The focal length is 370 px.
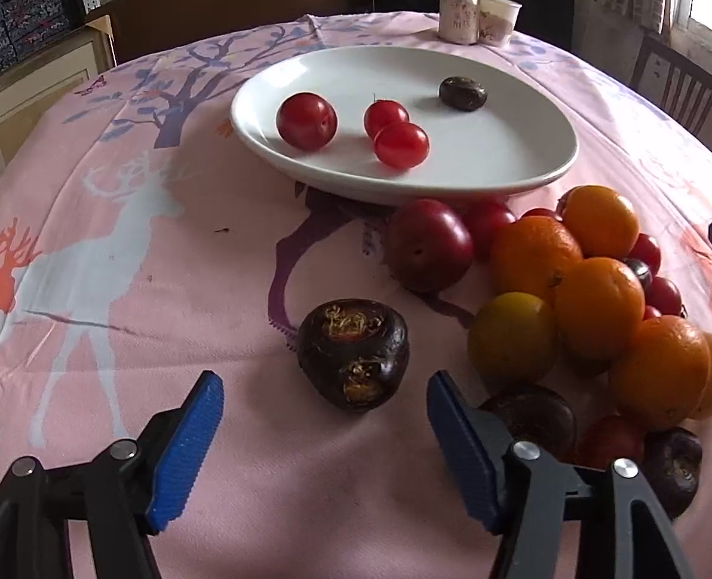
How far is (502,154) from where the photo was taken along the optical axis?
0.238 m

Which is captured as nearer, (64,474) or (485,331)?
(64,474)

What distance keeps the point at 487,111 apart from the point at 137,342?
1.029 ft

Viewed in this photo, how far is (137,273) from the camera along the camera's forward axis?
17.5 cm

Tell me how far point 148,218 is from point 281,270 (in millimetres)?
103

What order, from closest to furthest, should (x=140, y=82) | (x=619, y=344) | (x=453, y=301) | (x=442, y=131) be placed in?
(x=619, y=344) → (x=453, y=301) → (x=442, y=131) → (x=140, y=82)

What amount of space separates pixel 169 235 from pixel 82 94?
0.475 metres

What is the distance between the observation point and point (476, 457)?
2.97 inches

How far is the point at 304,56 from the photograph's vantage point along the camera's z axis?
0.292 metres

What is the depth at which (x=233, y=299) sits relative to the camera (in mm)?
166

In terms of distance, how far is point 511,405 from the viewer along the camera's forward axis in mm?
113

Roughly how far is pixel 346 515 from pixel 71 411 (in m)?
0.125

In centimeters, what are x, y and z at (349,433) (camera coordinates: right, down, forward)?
(-0.2, 5.3, 12.8)

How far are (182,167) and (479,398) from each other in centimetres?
24.3

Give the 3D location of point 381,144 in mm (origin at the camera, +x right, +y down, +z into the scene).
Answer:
(16, -84, 202)

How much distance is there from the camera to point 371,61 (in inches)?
12.40

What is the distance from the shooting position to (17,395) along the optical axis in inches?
4.64

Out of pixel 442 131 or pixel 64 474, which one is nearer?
pixel 64 474

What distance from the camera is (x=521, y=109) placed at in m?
0.268

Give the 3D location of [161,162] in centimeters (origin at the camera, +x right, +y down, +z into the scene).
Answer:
(-14.8, -9.8, 24.3)

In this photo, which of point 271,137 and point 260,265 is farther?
point 271,137

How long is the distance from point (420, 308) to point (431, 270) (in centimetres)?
2.1

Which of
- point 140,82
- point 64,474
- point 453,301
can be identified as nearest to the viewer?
point 64,474
